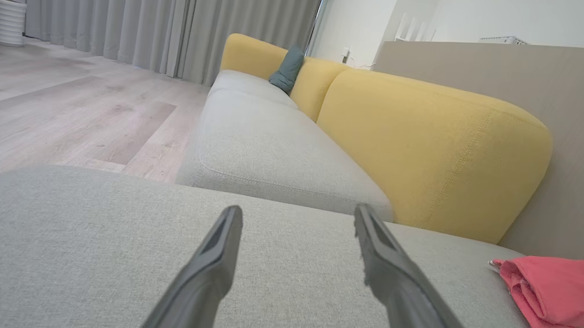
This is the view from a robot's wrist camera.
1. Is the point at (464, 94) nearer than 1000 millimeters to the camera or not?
Yes
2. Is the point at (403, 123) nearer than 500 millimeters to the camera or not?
No
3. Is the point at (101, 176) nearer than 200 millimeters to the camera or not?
No
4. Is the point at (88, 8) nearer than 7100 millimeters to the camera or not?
Yes
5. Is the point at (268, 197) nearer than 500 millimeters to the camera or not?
No
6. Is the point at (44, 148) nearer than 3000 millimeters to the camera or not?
Yes
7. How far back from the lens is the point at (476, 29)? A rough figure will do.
Roughly 1475 millimeters
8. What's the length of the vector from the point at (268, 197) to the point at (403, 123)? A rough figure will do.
Roughly 528 millimeters
